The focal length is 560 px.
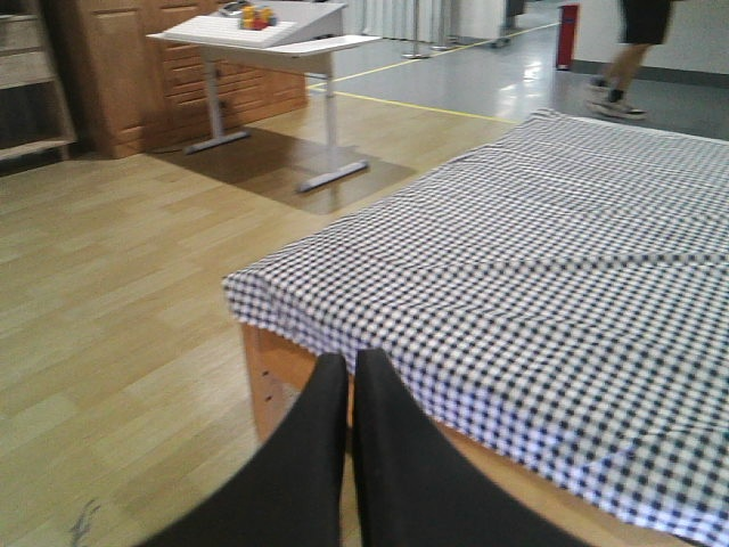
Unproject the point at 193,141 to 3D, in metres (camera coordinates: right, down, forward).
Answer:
(-0.990, -0.675, 3.522)

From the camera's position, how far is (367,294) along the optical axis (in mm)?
973

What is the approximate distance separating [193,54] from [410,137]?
4.623 feet

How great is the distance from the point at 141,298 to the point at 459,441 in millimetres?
1368

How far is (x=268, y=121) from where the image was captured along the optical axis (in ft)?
12.889

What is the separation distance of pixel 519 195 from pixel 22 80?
8.999 feet

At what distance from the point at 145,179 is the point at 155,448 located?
193.5 cm

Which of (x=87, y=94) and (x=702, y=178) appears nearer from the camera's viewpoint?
(x=702, y=178)

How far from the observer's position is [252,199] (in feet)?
8.728

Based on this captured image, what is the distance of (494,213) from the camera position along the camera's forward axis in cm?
125.6

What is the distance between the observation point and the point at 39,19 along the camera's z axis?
2898 mm

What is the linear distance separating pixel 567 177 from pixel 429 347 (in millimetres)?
805

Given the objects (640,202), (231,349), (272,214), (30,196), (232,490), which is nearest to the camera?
(232,490)

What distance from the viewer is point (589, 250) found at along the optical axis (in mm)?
1087

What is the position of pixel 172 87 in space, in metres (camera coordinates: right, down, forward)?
(-1.064, -0.968, 3.361)

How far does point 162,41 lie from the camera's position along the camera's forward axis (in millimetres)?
3224

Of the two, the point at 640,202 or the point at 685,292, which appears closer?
the point at 685,292

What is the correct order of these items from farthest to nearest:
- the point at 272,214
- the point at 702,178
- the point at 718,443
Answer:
the point at 272,214
the point at 702,178
the point at 718,443

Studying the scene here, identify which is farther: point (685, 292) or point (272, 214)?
point (272, 214)

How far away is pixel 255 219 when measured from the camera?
2.452 metres

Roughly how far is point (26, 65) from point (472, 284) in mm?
2885

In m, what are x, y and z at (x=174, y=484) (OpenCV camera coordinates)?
(-0.381, 0.507, 1.222)

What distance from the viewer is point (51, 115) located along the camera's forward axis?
3.266 m
